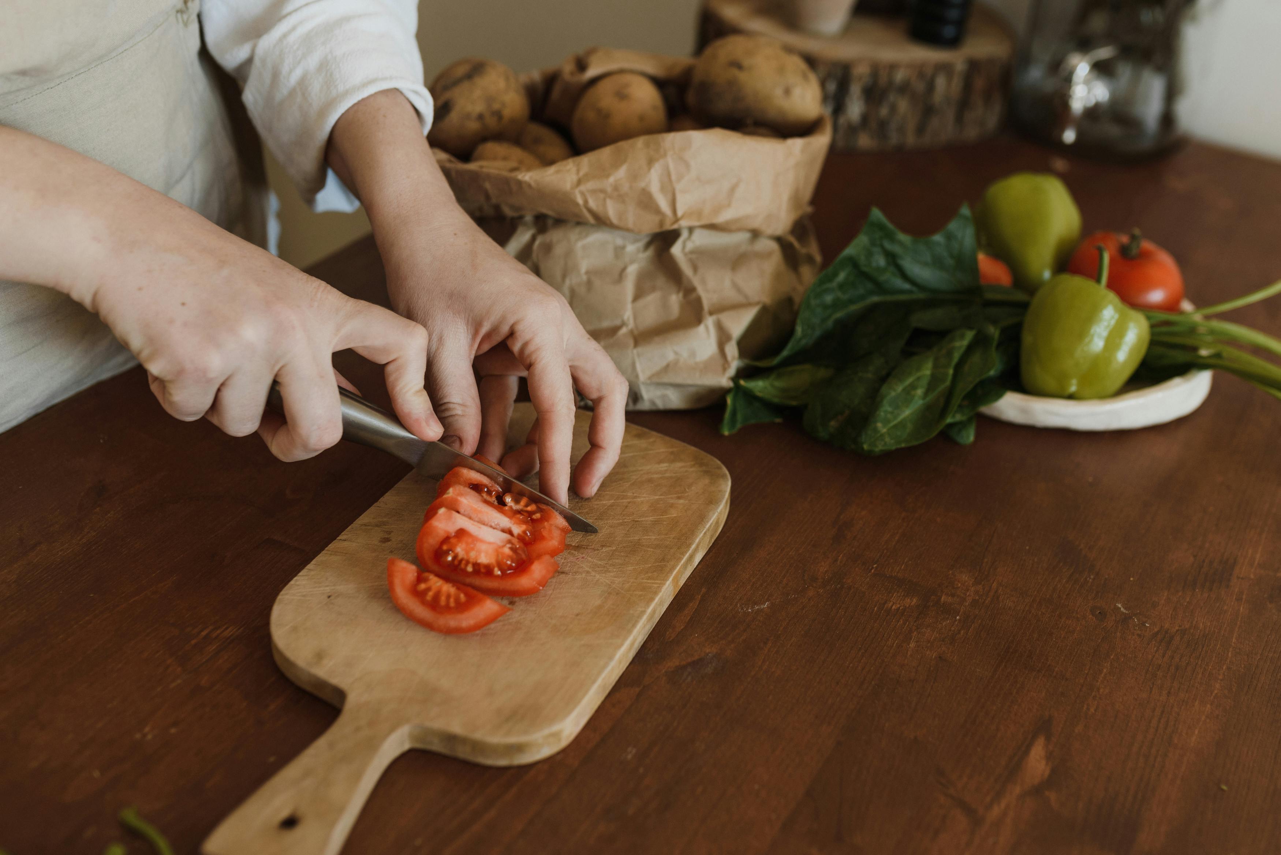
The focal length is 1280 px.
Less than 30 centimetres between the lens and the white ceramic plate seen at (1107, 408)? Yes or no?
No.

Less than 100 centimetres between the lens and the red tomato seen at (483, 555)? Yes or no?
Yes.

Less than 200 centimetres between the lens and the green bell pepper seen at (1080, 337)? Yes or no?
Yes.

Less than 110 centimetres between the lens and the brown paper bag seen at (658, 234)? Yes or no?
Yes.

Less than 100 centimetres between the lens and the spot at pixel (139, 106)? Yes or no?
Yes.

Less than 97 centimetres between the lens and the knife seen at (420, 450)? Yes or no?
Yes.

